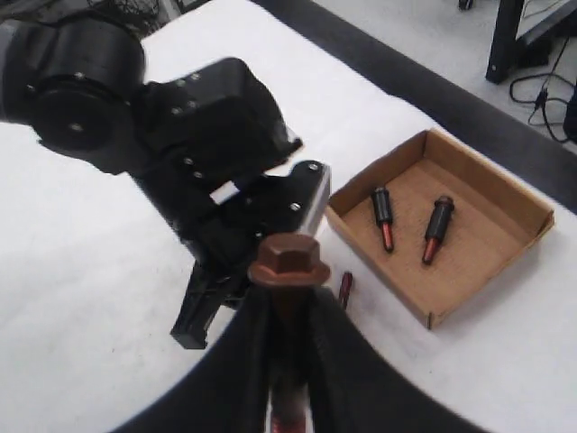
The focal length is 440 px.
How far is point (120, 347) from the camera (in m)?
0.46
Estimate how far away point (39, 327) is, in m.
0.50
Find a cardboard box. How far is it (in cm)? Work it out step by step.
Location: (491, 230)
Opposite edges: (376, 274), (491, 164)
Size in the image = √((491 - 376)² + (274 - 164)²) = 159 px
Real size ≈ 16.3 cm
Distance from the camera = focal length × real size / size in the image = 440 × 16.3 / 159 = 45.1 cm
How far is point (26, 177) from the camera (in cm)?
65.0
